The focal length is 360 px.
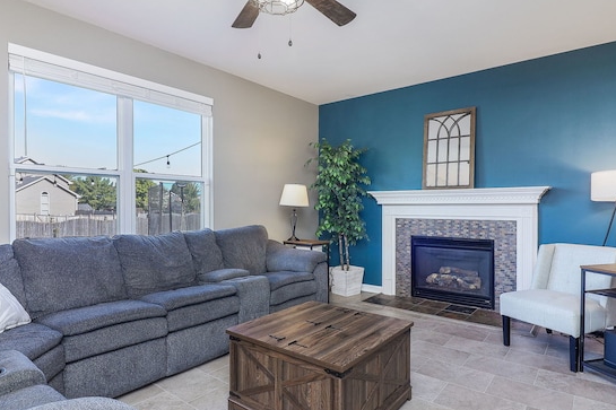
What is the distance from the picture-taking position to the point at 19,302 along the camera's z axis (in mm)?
2301

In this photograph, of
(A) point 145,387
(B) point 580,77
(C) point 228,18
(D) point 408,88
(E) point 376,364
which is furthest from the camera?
(D) point 408,88

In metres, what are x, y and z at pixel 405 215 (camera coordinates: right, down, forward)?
(1.27, 0.14, 4.69)

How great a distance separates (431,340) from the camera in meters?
3.18

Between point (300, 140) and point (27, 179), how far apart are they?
329 centimetres

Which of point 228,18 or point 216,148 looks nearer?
point 228,18

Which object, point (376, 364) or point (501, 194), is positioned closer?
point (376, 364)

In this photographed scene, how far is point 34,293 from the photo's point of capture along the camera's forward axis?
93.2 inches

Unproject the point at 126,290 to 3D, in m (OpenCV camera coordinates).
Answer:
(-1.43, 0.68, 2.83)

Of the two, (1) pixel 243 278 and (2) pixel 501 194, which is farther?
(2) pixel 501 194

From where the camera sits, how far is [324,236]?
5.55 meters

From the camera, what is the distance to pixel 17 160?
2.81 m

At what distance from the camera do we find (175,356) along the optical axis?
2537 mm

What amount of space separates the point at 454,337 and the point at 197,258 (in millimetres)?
2507

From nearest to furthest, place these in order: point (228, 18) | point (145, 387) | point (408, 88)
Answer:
1. point (145, 387)
2. point (228, 18)
3. point (408, 88)

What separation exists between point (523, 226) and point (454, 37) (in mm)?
2068

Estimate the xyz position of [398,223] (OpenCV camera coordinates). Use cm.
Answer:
(120, 24, 476)

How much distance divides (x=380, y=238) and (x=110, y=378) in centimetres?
360

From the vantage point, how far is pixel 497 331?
340 centimetres

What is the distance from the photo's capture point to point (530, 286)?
360cm

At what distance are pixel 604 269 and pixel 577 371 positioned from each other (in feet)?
2.49

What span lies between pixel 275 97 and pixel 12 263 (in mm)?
3431

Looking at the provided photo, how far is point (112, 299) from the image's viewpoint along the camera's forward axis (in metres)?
2.71
